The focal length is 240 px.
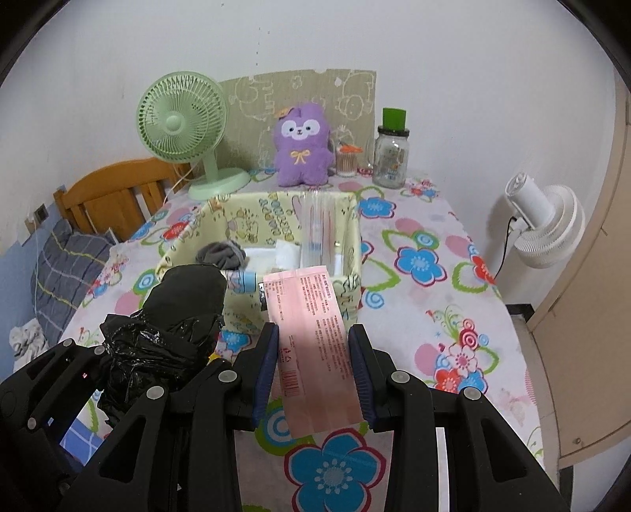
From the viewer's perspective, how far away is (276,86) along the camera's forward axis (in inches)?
19.32

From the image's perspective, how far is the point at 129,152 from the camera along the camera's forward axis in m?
0.60

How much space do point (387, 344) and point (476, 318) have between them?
12.9 centimetres

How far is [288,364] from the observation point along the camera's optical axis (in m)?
0.11

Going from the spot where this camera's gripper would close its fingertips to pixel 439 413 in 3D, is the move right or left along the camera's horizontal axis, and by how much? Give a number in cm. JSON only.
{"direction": "right", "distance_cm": 4.0}

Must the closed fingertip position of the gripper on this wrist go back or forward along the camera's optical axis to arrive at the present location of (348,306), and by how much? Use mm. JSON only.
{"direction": "forward", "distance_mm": 72}

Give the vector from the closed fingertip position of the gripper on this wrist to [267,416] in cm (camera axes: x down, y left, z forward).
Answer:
(9.9, 4.4, 6.5)

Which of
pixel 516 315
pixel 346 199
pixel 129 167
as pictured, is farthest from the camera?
pixel 516 315

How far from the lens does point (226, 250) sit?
26.9 cm

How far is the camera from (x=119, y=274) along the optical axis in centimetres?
35.0

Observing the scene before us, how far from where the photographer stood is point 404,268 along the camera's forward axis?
32.8cm

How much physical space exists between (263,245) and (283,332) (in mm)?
242

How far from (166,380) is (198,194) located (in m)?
0.56

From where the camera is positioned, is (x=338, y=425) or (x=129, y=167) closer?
(x=338, y=425)

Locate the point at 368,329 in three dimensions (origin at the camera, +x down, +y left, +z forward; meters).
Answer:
(0.066, -0.061, 0.259)

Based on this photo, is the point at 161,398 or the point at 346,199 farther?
the point at 346,199

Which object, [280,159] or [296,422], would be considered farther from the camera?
[280,159]

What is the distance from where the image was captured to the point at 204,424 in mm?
54

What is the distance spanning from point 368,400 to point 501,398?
228 millimetres

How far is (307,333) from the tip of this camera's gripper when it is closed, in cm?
1.0

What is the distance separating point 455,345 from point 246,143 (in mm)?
682

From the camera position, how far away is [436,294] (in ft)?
0.95

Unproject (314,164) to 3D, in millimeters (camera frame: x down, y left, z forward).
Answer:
(-238, -1, 510)

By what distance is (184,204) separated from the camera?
1.722 ft

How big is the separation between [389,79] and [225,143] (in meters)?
0.48

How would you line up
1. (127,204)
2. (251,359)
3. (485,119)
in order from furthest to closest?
(127,204)
(485,119)
(251,359)

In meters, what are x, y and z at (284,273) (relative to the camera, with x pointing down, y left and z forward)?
(0.002, 0.017, 0.143)
